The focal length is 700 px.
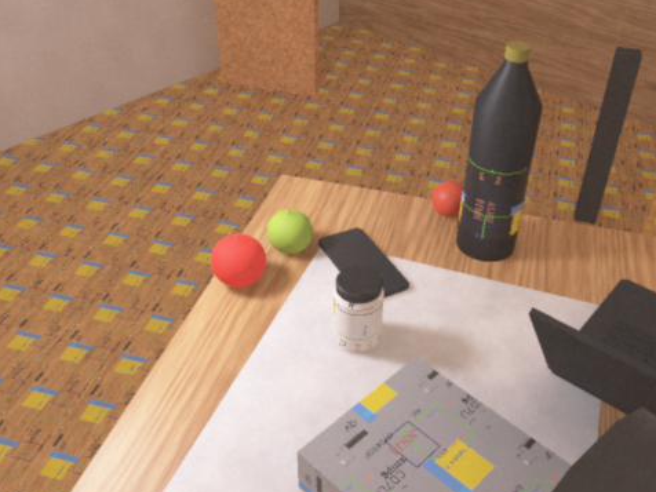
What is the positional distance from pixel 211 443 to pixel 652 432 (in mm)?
621

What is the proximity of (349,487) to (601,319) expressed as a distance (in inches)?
17.03

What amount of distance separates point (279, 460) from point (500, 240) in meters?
0.45

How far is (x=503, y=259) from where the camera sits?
1.01 m

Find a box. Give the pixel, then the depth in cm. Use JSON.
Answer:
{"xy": [427, 470], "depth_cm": 66.3}

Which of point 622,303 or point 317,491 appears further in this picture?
point 622,303

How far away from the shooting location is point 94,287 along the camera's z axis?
2279 mm

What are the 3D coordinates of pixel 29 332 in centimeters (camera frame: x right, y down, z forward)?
(-87.3, 25.3, 212.1)

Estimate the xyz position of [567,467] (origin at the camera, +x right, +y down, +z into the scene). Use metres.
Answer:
(0.229, 0.212, 0.663)

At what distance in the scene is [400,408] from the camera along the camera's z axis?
0.72m

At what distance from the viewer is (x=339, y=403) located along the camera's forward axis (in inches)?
31.67

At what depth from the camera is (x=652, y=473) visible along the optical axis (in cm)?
18.9

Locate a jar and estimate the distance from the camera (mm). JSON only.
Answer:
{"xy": [357, 308], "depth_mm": 818}

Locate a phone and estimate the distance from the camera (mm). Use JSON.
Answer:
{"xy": [363, 254], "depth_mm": 1006}

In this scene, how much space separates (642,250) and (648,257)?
0.66 inches

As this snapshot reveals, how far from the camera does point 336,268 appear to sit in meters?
0.99

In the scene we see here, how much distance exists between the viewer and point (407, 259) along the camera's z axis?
101.0 centimetres

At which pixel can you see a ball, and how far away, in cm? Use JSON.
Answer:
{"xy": [448, 199], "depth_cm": 105.5}

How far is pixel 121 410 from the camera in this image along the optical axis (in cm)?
189.3
